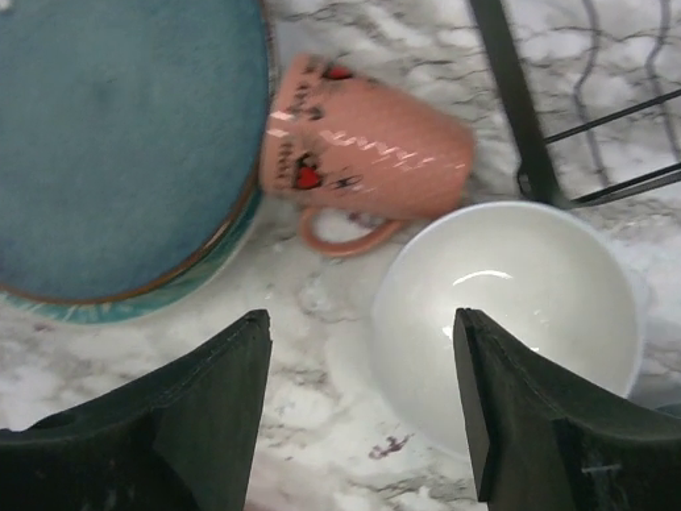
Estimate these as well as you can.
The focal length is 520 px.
[request] how much distance between gripper fingers and the white bowl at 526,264
[reply] 156 mm
[request] Which one is closer to the fingertips here, the lettered salmon mug at 352,145 or the teal plate at 115,66?
[reply] The lettered salmon mug
